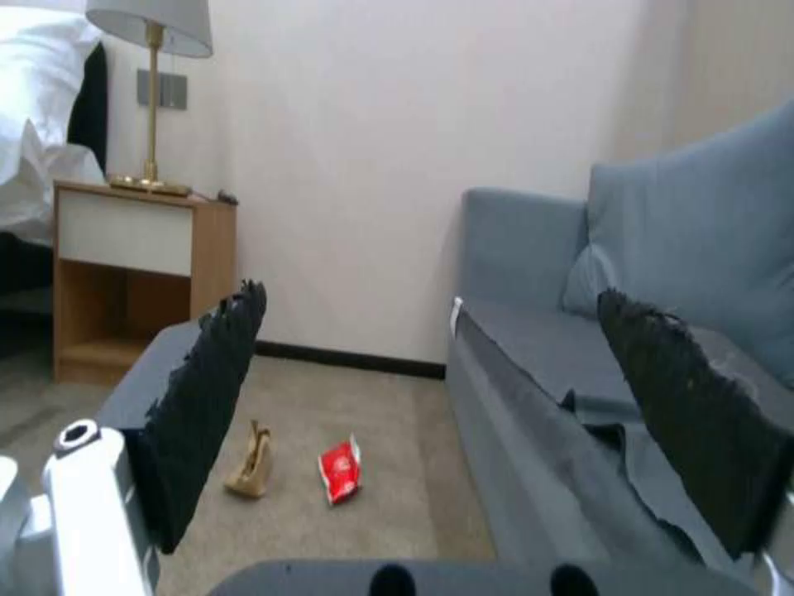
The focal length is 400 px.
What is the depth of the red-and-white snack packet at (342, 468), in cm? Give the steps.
Real size ≈ 9.3 cm
Opposite edges: (321, 475), (359, 464)
Size in the image = √((359 − 321)² + (475 − 464)²) = 40 px
Depth = focal length × real size / size in the image = 400 × 9.3 / 40 = 93.0 cm
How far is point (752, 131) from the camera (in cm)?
92.2
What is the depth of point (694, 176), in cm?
101.8
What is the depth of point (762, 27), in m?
1.15
